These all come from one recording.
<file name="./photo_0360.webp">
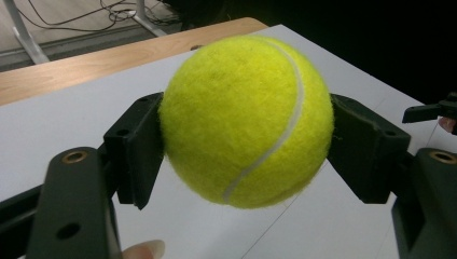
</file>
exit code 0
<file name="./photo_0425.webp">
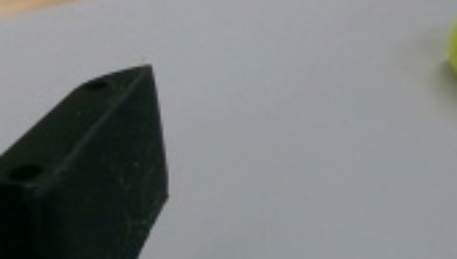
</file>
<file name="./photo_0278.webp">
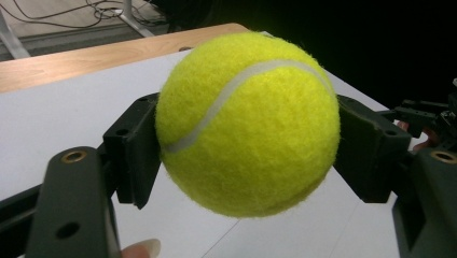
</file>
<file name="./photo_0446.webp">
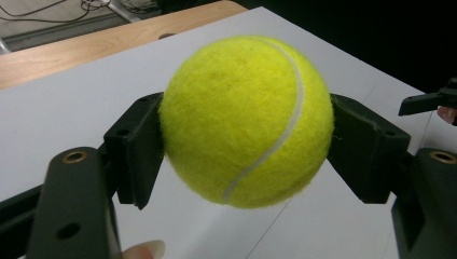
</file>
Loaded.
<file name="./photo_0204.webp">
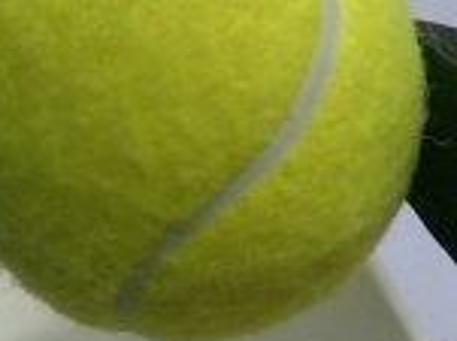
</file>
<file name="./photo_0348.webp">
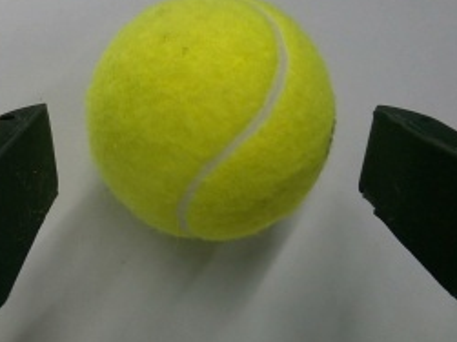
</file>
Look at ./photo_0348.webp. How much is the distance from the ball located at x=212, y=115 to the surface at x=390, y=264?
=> 0.10 m
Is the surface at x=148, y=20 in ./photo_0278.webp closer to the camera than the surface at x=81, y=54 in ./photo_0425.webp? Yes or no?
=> No
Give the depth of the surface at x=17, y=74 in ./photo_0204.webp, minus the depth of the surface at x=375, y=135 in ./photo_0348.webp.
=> -0.02 m
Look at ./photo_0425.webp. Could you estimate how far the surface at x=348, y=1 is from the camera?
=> 0.44 m
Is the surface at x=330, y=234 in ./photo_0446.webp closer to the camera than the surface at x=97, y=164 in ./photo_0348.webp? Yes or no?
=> No
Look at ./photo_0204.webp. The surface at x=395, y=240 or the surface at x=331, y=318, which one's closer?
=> The surface at x=331, y=318
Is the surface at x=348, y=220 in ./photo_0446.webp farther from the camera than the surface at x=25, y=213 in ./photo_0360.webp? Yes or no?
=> Yes
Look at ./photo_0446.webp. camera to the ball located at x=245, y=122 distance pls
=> 0.07 m
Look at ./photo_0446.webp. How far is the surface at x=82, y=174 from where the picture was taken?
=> 0.06 m
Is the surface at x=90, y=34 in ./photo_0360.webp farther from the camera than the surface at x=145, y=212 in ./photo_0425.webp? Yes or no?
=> Yes
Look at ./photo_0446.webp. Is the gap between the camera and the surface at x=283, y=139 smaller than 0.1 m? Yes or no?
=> Yes
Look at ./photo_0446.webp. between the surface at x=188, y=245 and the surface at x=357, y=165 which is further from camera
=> The surface at x=188, y=245
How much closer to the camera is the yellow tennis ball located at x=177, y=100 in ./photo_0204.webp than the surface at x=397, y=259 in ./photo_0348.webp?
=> 0.07 m
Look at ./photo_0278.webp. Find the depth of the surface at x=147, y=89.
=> 0.35 m
